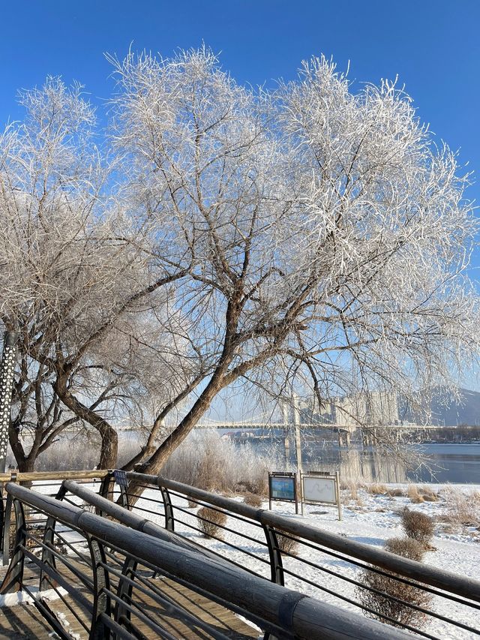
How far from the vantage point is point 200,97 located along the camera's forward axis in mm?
7098

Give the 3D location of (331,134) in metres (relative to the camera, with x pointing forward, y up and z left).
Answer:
(6.29, 2.28, -1.12)

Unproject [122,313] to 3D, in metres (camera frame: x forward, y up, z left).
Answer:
(7.73, 0.09, 1.78)

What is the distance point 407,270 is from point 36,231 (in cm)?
456

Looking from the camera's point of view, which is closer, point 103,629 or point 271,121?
point 103,629

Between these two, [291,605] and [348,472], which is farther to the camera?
[348,472]

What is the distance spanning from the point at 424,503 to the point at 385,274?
21.2 metres

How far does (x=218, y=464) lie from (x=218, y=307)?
19266 mm

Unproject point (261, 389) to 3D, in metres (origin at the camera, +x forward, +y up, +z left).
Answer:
(7.66, -1.05, -0.32)

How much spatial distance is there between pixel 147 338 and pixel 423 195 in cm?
494

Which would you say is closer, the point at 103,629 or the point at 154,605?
the point at 103,629

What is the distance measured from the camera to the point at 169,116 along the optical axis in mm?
6621

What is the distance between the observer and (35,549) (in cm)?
747

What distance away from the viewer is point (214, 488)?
24.2 meters

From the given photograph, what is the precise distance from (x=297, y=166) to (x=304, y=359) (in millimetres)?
2766

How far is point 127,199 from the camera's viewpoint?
7.07 m

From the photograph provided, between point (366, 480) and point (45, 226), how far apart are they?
2796 centimetres

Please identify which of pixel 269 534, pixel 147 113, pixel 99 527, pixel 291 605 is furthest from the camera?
pixel 147 113

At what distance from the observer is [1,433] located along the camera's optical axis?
7715 mm

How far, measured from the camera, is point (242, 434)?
10.0 metres

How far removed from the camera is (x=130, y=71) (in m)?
6.72

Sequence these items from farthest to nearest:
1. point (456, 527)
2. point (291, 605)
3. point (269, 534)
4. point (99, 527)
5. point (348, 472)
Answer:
point (348, 472)
point (456, 527)
point (269, 534)
point (99, 527)
point (291, 605)

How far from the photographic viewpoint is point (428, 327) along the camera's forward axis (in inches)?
260
